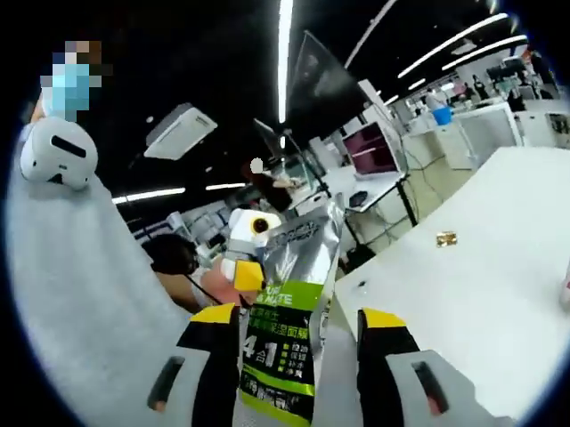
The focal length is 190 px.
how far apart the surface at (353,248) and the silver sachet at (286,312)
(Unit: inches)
I'd say 75.4 inches.
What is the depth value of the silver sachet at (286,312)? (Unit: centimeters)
Roughly 10.8 centimeters.
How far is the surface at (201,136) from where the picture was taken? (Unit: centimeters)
236.5 centimeters.
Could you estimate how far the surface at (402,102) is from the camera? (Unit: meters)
Its depth is about 4.018 meters.
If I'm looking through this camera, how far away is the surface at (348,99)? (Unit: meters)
Somewhere near 0.517 meters.
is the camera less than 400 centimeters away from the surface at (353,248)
yes
